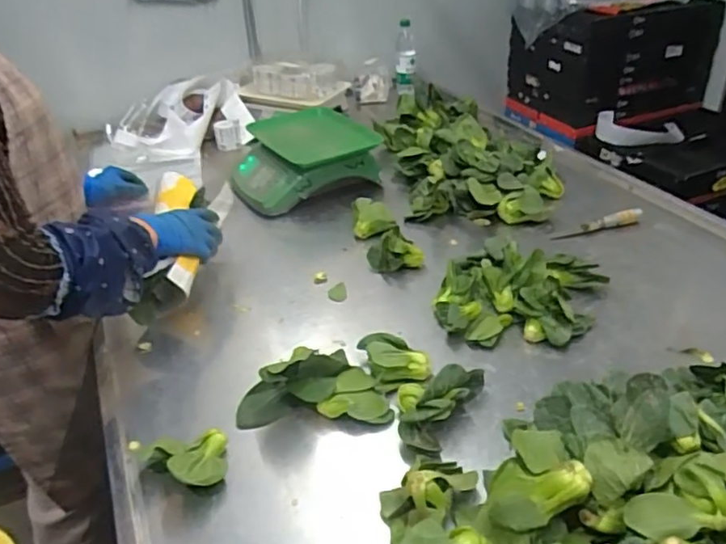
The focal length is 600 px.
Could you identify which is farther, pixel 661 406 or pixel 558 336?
pixel 558 336

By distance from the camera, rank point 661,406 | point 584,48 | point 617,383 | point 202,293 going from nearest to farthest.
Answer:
1. point 661,406
2. point 617,383
3. point 202,293
4. point 584,48

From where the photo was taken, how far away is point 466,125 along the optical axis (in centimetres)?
135.8

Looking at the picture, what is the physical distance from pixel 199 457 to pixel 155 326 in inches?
11.69

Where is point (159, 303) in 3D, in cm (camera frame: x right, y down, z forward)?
(-31.1, 4.6, 94.3)

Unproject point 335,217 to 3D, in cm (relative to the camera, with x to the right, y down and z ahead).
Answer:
(-5.4, -11.3, 121.9)

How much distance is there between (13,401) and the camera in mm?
882

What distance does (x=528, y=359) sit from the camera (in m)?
0.87

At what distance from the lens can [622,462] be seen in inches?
23.23

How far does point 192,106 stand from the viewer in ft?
5.20

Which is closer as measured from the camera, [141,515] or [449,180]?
[141,515]

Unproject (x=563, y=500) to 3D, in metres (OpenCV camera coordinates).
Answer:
(0.191, 0.216, 0.581)

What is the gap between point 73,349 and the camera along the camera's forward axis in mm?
885

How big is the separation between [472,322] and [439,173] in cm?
46.7

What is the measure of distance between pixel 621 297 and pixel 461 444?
404mm

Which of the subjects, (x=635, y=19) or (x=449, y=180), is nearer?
(x=449, y=180)

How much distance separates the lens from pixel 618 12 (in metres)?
1.88

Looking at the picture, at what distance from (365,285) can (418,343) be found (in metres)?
0.16

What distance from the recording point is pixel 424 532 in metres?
0.59

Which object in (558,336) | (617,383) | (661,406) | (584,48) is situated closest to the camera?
(661,406)

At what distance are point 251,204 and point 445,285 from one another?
48.6cm

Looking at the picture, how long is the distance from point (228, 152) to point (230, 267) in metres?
0.48

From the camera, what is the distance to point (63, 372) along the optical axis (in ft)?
2.92
